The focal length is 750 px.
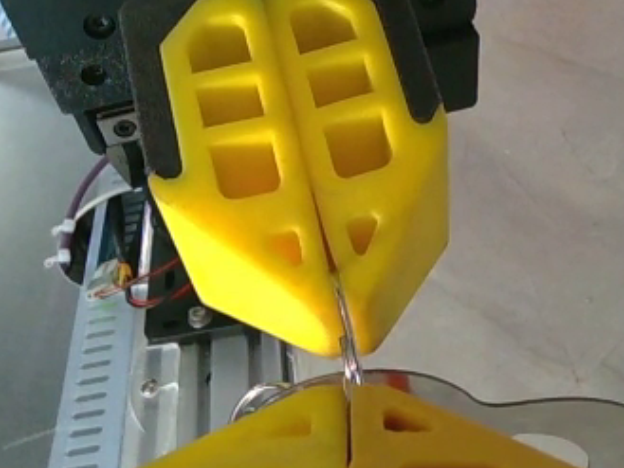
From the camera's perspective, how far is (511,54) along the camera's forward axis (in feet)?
1.985

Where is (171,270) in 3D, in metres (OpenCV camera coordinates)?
(-0.090, 0.022, 0.487)

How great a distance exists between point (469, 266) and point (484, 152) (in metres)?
0.107

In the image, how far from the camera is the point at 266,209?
0.378 ft

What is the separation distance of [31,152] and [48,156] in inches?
0.71

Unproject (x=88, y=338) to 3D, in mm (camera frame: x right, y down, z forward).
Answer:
(-138, 63, 473)

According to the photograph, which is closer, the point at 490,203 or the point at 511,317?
the point at 511,317

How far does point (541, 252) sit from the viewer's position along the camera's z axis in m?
0.460

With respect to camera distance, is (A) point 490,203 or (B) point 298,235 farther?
(A) point 490,203

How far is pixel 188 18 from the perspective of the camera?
130 millimetres

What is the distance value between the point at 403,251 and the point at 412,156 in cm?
1.5

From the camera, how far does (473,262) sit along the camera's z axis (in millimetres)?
464

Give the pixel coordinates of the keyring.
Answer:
(573, 423)

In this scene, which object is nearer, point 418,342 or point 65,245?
point 418,342

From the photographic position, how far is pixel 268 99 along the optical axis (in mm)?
121

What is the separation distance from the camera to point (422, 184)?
11.6 centimetres

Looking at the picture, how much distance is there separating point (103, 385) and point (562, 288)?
274 mm

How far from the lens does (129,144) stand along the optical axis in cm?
19.0
